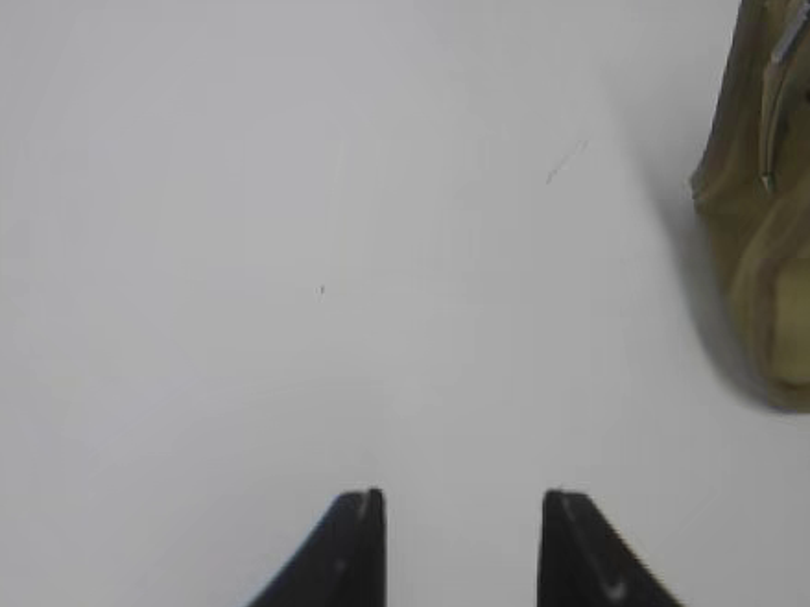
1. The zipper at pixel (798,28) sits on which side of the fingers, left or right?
right
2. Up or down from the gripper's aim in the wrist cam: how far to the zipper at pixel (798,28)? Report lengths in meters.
up: 0.050
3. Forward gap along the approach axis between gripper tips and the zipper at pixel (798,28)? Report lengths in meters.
0.258
